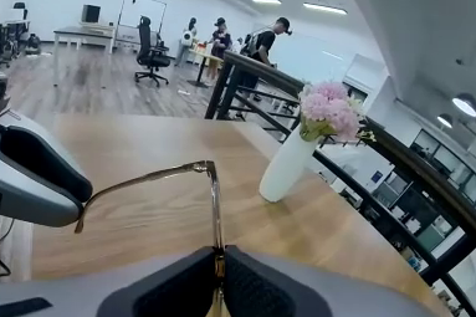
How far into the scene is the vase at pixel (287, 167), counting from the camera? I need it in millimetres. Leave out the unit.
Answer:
393
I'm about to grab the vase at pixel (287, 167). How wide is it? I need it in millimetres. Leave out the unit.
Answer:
71
